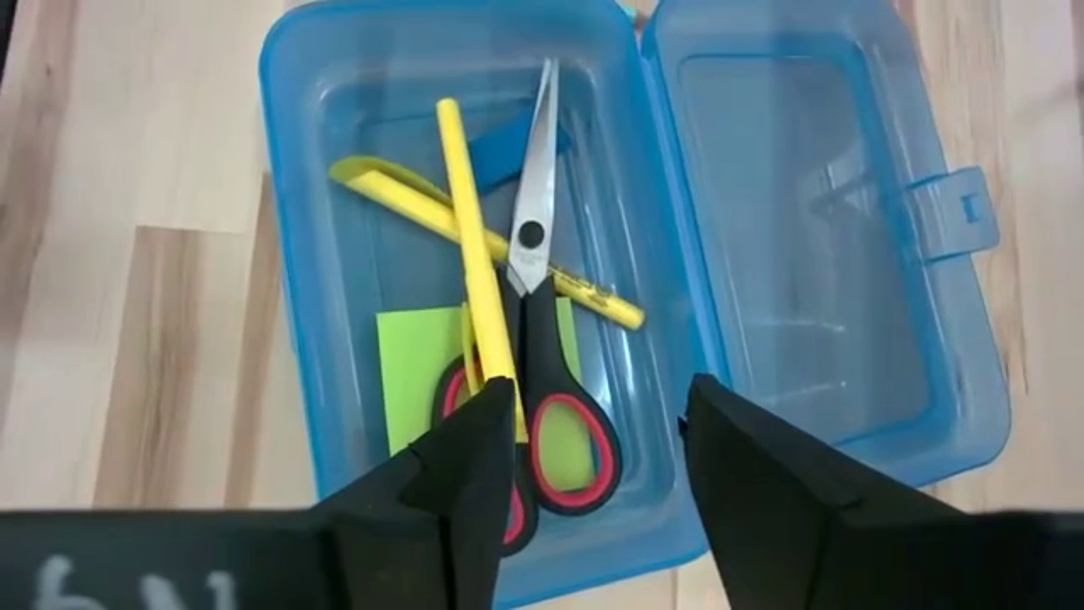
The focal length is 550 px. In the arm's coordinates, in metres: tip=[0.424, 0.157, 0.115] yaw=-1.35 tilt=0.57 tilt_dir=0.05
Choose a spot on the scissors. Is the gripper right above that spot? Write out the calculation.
Scissors: pixel (551, 388)
Where the gripper would land: (547, 411)
Error right in the image: about 0.001 m
Error up in the image: about 0.008 m
Image right, in the arm's axes = (cos(yaw), sin(yaw)) = (cos(-1.35), sin(-1.35)) = (0.219, -0.976)
Image up, in the arm's axes = (-sin(yaw), cos(yaw)) = (0.976, 0.219)
Move = error right * image right + error up * image up = 0.001 * (0.219, -0.976) + 0.008 * (0.976, 0.219) = (0.008, 0.001) m
Target = tip + move = (0.424, 0.157) + (0.008, 0.001) = (0.432, 0.158) m
Distance to move = sqrt(0.008^2 + 0.001^2) = 0.008 m
Lined up (within 0.02 m)? 0.008 < 0.02, so yes
